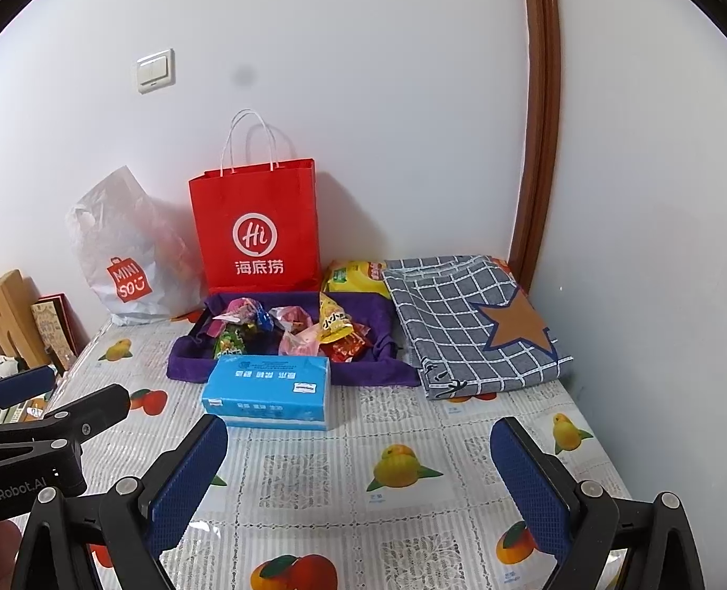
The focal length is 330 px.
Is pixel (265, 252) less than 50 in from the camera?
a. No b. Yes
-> b
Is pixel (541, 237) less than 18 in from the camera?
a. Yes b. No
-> b
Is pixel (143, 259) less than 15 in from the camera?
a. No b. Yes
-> a
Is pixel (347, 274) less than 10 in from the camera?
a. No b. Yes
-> a
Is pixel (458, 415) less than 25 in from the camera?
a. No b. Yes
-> b
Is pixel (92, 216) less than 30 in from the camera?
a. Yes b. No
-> a
